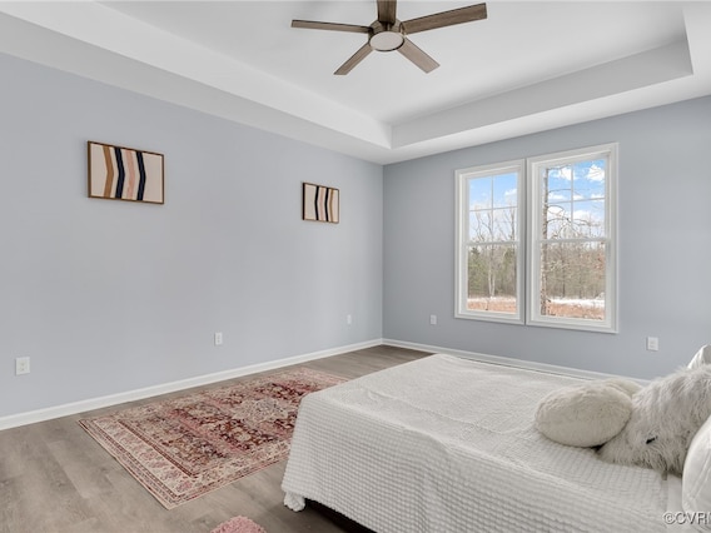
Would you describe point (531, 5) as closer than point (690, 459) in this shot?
No

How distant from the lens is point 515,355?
4611 mm

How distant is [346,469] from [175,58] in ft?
9.93

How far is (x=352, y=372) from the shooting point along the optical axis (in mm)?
4271

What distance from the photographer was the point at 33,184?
281 centimetres

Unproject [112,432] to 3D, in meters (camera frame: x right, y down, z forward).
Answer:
(-1.63, 1.11, 2.65)

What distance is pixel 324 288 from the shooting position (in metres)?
5.02

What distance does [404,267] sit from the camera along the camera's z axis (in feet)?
18.4

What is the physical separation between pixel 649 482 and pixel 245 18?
3.23 m

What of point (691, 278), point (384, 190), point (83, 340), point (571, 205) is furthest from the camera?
point (384, 190)

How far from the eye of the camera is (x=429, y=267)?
5.33 meters

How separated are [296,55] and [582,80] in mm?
2490

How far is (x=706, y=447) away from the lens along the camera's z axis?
102 centimetres

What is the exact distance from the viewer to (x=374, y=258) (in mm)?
5753

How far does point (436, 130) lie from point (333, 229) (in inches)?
66.2

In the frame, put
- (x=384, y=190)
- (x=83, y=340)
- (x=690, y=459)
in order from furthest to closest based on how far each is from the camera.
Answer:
(x=384, y=190) > (x=83, y=340) > (x=690, y=459)

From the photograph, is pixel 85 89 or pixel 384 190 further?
pixel 384 190

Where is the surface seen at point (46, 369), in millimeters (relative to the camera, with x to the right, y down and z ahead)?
(-2262, 756, 2874)

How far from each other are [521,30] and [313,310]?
3404mm

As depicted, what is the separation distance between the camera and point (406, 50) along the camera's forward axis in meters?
2.69

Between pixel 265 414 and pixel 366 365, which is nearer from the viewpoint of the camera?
pixel 265 414

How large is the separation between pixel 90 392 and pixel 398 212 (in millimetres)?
4098

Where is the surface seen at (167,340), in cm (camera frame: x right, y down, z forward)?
(-168, 66, 353)
